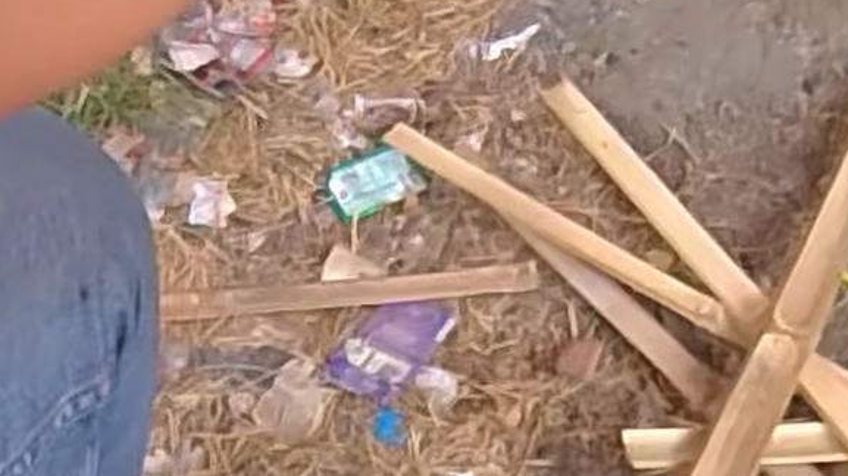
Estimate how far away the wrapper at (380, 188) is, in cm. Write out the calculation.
Edge pixels: (329, 203), (413, 162)
Actual size ≈ 8.9 cm
Size in pixels = √((413 - 329)² + (203 - 162)²) = 93 px
Focal length ≈ 1060 px
Depth = focal length · actual size / size in pixels = 1060 · 8.9 / 93 = 101.4 cm
